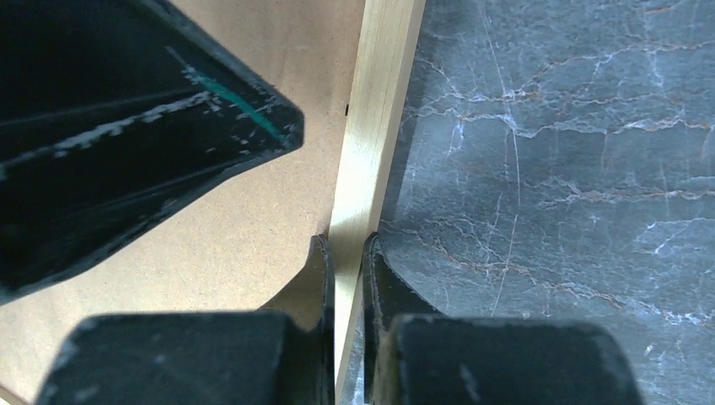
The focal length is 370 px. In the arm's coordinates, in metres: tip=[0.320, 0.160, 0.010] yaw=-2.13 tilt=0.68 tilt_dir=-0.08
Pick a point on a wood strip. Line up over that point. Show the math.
Wood strip: at (373, 131)
Going straight down, the gripper lands at: (356, 239)
Error right in the picture ≈ 0.011 m
Error up in the picture ≈ 0.047 m
Picture right, in the arm's axes = (cos(yaw), sin(yaw)) = (cos(-2.13), sin(-2.13)) = (-0.531, -0.848)
Picture up, in the arm's axes = (-sin(yaw), cos(yaw)) = (0.848, -0.531)
Move = error right · picture right + error up · picture up = 0.011 · (-0.531, -0.848) + 0.047 · (0.848, -0.531) = (0.034, -0.034) m
Target = tip + move = (0.320, 0.160) + (0.034, -0.034) = (0.354, 0.126) m
Distance to move = √(0.034² + (-0.034)²) = 0.048 m
Lined up before moving (within 0.02 m)? 0.048 ≥ 0.02, so no
